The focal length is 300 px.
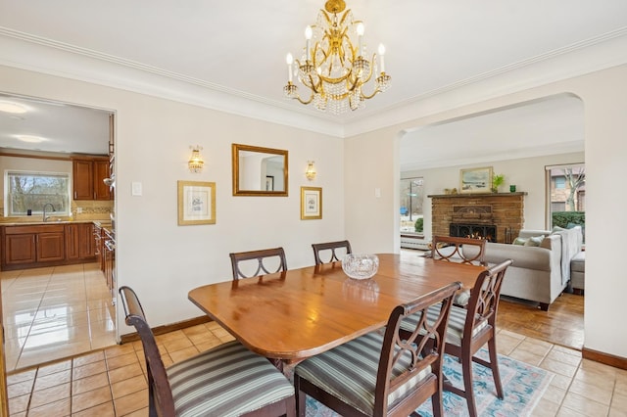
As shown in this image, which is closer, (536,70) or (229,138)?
(536,70)

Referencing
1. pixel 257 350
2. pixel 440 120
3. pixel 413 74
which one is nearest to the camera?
pixel 257 350

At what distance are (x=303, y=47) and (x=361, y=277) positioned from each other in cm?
176

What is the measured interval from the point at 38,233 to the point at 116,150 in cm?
458

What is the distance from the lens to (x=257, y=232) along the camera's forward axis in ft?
11.5

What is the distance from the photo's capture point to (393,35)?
212cm

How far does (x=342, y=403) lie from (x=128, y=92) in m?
2.92

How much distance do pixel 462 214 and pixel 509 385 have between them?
19.1 feet

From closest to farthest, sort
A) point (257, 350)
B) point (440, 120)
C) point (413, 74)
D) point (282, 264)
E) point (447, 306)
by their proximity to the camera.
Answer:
1. point (257, 350)
2. point (447, 306)
3. point (282, 264)
4. point (413, 74)
5. point (440, 120)

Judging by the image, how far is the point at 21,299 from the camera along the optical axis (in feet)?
12.8

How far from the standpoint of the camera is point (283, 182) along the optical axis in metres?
3.73

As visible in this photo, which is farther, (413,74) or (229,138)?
(229,138)

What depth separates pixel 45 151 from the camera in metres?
6.02

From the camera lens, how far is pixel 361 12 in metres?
1.86

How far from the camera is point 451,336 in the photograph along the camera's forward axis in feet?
5.54

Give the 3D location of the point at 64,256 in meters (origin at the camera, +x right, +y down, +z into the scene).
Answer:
(-4.87, 0.95, 5.81)

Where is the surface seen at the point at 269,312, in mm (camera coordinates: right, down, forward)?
(-200, 479, 1367)

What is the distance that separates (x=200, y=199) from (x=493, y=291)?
264 cm

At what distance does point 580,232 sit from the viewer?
515 centimetres

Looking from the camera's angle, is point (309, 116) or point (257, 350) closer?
point (257, 350)

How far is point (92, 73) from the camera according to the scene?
2.47 meters

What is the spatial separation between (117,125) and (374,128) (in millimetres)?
2851

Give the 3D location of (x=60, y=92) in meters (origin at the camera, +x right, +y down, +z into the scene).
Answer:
(-2.02, -0.92, 2.37)
